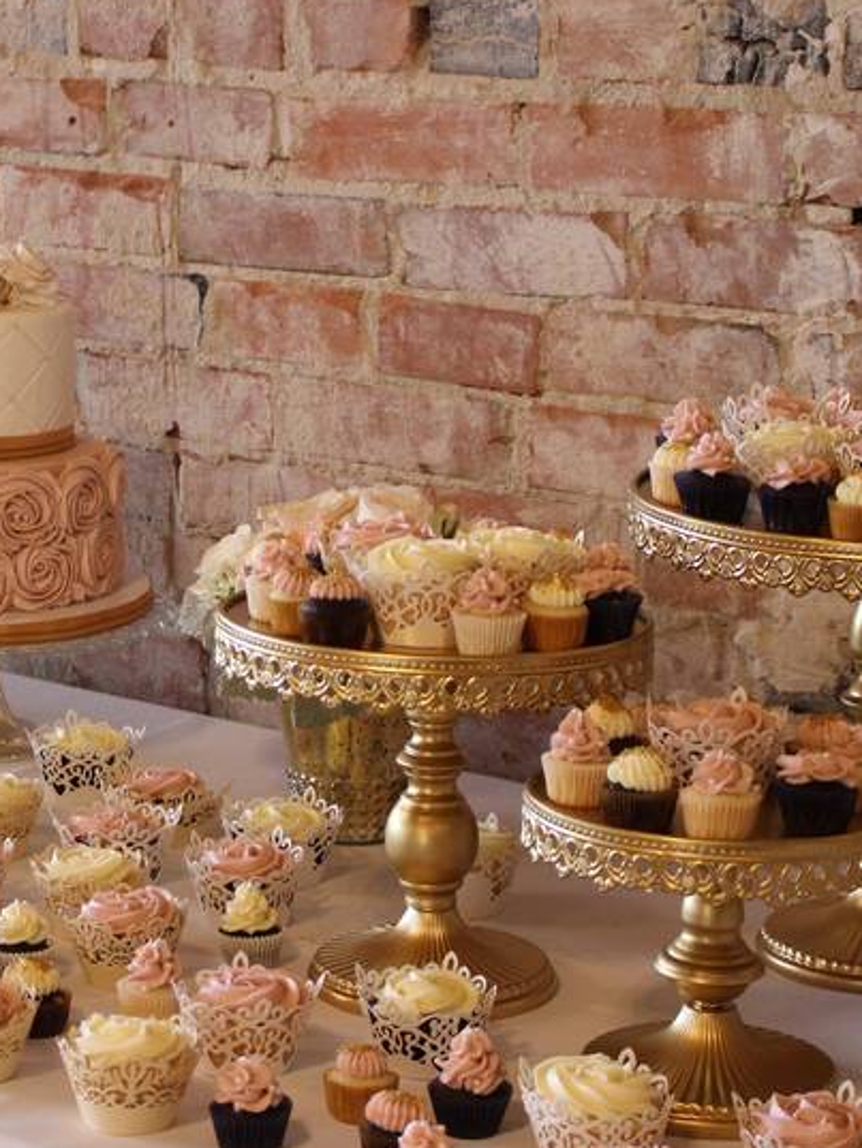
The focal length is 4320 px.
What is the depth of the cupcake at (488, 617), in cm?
284.4
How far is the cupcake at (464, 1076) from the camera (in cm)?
273.9
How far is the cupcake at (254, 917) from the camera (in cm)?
305.5
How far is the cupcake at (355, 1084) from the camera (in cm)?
278.1
